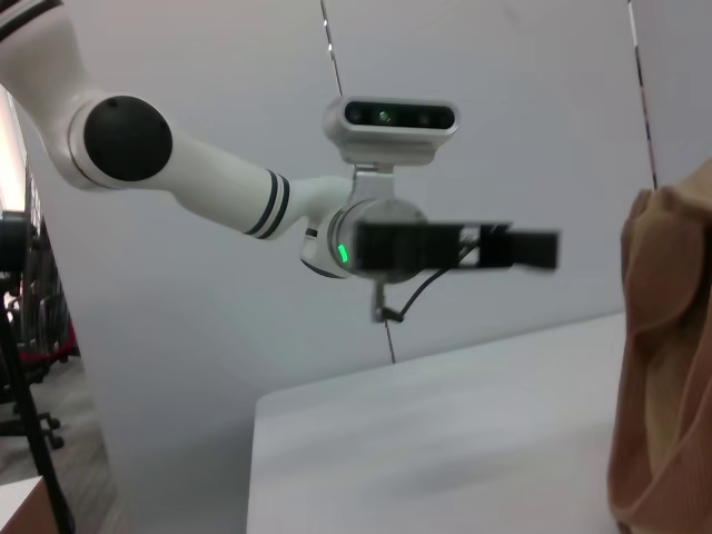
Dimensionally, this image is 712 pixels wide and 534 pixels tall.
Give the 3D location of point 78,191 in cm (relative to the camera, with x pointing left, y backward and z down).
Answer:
(35.1, -83.5, -9.4)

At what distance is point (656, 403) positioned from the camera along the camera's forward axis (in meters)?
0.374

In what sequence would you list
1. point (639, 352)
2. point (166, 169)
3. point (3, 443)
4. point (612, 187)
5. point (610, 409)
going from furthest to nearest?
1. point (3, 443)
2. point (612, 187)
3. point (610, 409)
4. point (166, 169)
5. point (639, 352)

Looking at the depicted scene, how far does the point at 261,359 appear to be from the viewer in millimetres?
883

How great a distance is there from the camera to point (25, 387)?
59.89 inches

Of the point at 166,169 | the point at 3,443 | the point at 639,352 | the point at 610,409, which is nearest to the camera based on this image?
the point at 639,352

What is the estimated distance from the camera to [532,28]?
0.881m

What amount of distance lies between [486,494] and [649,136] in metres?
0.607

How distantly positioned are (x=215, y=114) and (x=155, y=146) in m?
0.373

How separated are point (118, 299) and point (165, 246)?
0.295ft

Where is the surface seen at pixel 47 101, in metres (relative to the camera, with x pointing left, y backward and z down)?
(0.219, -0.470, -0.115)

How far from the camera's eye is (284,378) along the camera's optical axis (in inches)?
34.97

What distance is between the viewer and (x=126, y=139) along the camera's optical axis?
472 millimetres

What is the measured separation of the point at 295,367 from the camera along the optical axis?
88.9 centimetres

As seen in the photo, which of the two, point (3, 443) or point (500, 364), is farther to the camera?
point (3, 443)

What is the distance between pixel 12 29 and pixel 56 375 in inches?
180.11

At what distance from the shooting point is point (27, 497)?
1.272 meters

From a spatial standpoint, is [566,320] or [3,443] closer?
[566,320]

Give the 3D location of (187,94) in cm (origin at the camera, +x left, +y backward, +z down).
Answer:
(21.6, -83.2, -21.5)

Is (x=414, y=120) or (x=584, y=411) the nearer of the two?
(x=414, y=120)

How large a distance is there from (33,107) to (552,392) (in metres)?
0.532

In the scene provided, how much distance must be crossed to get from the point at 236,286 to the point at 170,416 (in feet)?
0.623

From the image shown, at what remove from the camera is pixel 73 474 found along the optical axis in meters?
2.731
